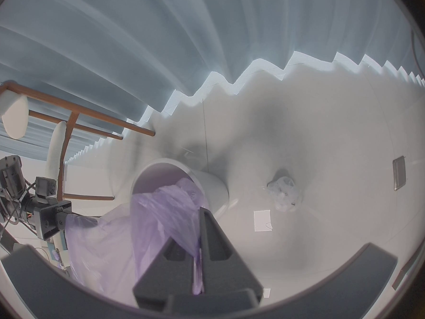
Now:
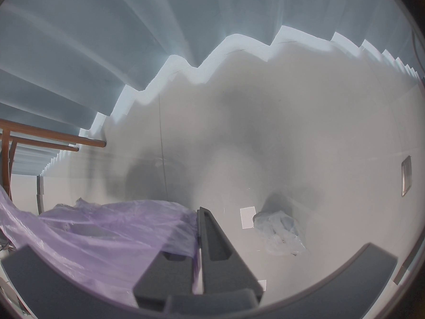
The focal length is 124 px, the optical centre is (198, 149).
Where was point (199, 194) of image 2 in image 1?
[231, 168]
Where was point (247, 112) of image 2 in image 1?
[265, 116]
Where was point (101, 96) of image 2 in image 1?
[156, 96]
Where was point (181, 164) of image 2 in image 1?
[219, 148]
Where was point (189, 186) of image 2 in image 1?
[224, 163]
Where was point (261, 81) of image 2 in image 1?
[276, 95]
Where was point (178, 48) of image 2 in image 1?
[217, 66]
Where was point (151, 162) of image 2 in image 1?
[196, 146]
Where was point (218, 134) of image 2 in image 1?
[245, 129]
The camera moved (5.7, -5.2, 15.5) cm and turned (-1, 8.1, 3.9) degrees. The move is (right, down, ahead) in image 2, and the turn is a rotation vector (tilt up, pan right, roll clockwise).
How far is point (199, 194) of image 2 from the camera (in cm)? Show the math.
Match in image 1: (231, 168)
Lens distortion: small
Without the rotation = (231, 168) rotated by (1, -8.1, -3.9) degrees = (214, 164)
Shift in y = 164 − 194 = -30 px
Pixels from centre = 164 − 149 = 15 px
Depth = (focal length × move down − pixels from centre × move ahead) ÷ shift = (124 × (-5.2) − 15 × 15.5) ÷ (-30) = (-644.8 − 232.5) ÷ (-30) = -877.3 ÷ (-30) = 29.2 cm
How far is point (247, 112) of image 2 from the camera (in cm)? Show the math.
Match in image 1: (265, 116)
Lens distortion: too large to triangulate
Depth by eye ≈ 27.6 cm
